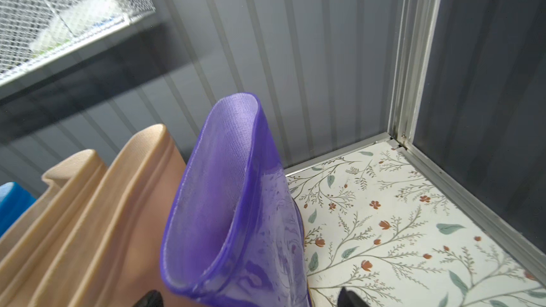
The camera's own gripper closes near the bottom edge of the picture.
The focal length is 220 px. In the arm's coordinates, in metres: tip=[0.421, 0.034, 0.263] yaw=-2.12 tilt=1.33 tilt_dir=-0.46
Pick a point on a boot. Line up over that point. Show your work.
Boot: at (231, 253)
Going straight down, the gripper lands: below the image
Error right in the image ≈ -0.005 m
Error up in the image ≈ 0.014 m
Image right, in the arm's axes = (cos(yaw), sin(yaw)) = (cos(-2.12), sin(-2.12)) = (-0.522, -0.853)
Image up, in the arm's axes = (-sin(yaw), cos(yaw)) = (0.853, -0.522)
Move = error right · image right + error up · image up = -0.005 · (-0.522, -0.853) + 0.014 · (0.853, -0.522) = (0.015, -0.003) m
Target = tip + move = (0.421, 0.034) + (0.015, -0.003) = (0.436, 0.031) m
Distance to move = √(0.015² + (-0.003)²) = 0.015 m
Lined up before moving (within 0.02 m)? 0.015 < 0.02, so yes
